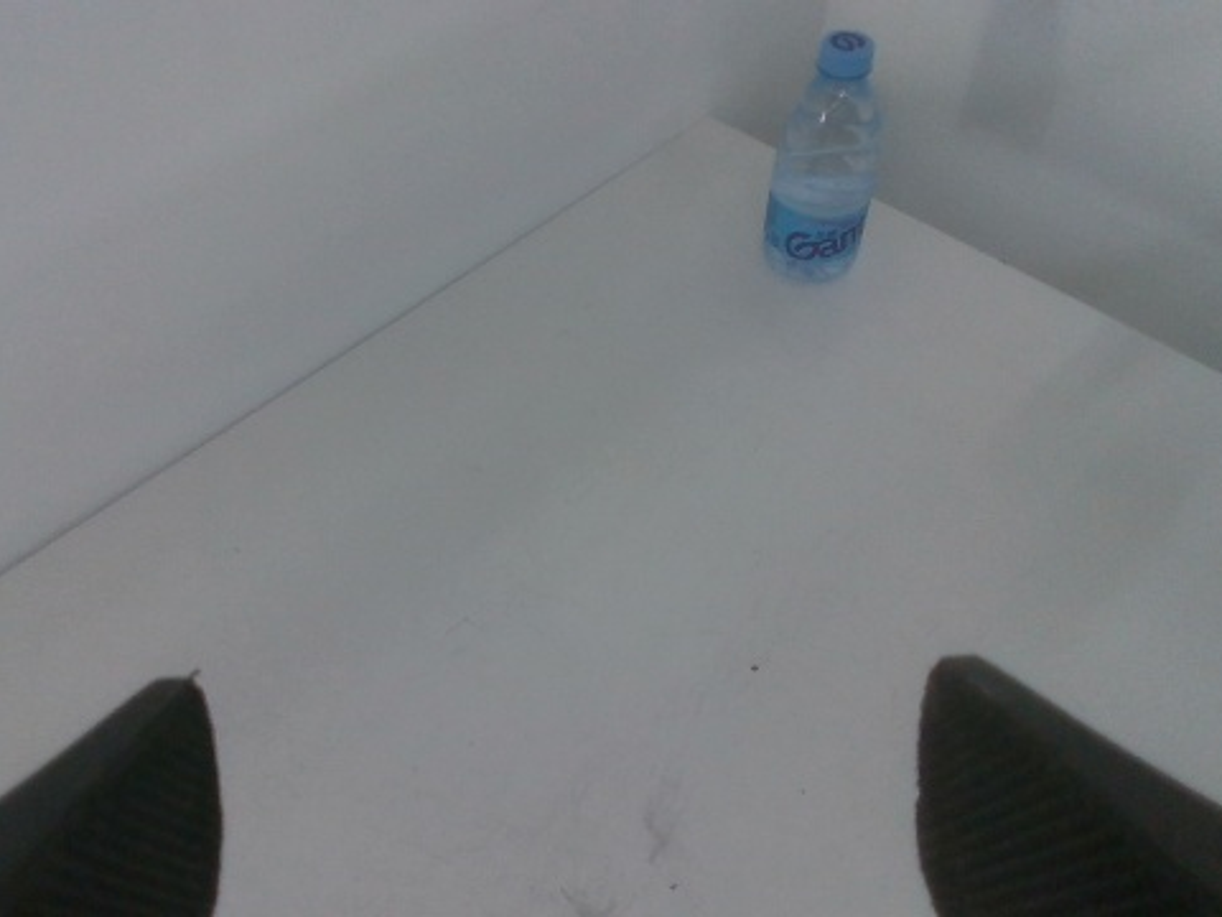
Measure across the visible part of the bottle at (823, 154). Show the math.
True size ≈ 5.9 cm
Edges: (779, 144), (873, 167)
Size in pixels = √((873 − 779)² + (167 − 144)²) = 97 px
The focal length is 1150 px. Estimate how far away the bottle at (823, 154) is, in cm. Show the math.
Distance = focal length × true size ÷ size in pixels = 1150 × 5.9 ÷ 97 = 69.9 cm
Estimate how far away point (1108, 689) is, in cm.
58.6
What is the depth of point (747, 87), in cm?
92.9
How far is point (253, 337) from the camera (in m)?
0.690
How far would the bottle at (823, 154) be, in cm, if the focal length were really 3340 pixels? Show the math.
Distance = focal length × true size ÷ size in pixels = 3340 × 5.9 ÷ 97 = 203.2 cm
